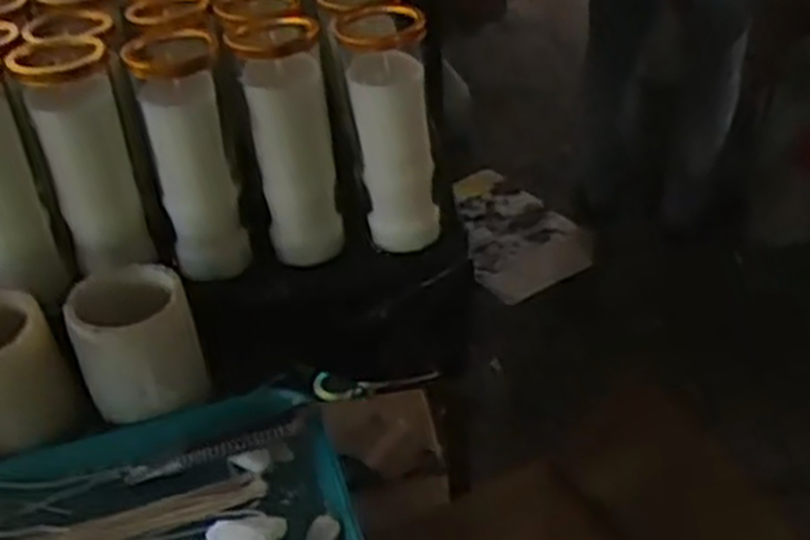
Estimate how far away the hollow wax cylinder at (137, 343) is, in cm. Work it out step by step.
Opposite edges: (112, 269), (159, 415)
Actual size ≈ 12.2 cm
Size in the image = √((159 - 112)² + (415 - 269)²) = 153 px
Focal length ≈ 980 px
Depth = focal length × actual size / size in the image = 980 × 12.2 / 153 = 78.1 cm
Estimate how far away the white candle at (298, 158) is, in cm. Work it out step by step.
Opposite edges: (277, 58), (315, 264)
Actual size ≈ 18.3 cm
Size in the image = √((315 - 277)² + (264 - 58)²) = 209 px
Depth = focal length × actual size / size in the image = 980 × 18.3 / 209 = 85.8 cm
